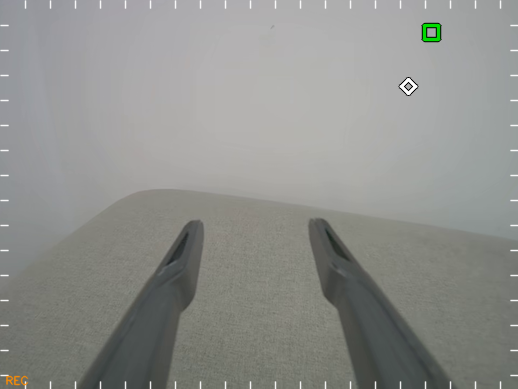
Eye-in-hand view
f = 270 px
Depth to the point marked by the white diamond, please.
57.0 cm
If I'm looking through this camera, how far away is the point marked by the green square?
52.1 cm
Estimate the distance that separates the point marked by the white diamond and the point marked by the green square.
10.9 cm
